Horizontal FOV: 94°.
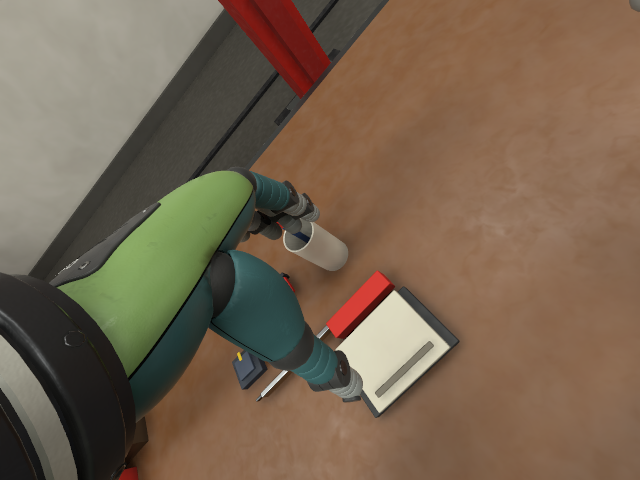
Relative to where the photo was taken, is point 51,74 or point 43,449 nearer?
point 43,449

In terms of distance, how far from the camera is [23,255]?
4.03 meters

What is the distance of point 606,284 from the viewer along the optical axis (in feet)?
1.27

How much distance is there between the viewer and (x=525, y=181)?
483 millimetres

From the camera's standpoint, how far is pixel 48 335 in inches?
2.09

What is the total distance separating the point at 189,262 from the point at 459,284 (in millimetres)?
483

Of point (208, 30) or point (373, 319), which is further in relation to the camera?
point (208, 30)

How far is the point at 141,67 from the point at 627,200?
4.44 meters

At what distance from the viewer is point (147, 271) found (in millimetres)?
77

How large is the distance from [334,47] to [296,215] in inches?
104.72

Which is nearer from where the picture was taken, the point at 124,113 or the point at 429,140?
the point at 429,140

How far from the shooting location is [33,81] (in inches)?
122.19

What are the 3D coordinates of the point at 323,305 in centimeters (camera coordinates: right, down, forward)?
(0.7, 13.4, 61.0)

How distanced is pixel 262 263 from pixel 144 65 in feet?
14.63

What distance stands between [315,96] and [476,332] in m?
0.74

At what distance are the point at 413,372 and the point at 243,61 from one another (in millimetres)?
3595

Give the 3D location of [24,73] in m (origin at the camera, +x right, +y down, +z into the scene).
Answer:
(-3.011, -1.696, 3.037)

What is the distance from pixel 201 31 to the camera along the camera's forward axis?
3.58 meters

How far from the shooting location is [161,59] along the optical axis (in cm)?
354.6

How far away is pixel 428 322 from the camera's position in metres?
0.48

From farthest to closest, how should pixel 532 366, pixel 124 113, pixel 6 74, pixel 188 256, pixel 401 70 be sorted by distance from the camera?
pixel 124 113 > pixel 6 74 > pixel 401 70 > pixel 532 366 > pixel 188 256

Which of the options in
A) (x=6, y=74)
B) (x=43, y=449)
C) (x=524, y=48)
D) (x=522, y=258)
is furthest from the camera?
(x=6, y=74)

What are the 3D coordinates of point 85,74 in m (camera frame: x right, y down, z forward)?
(-2.579, -1.820, 3.279)
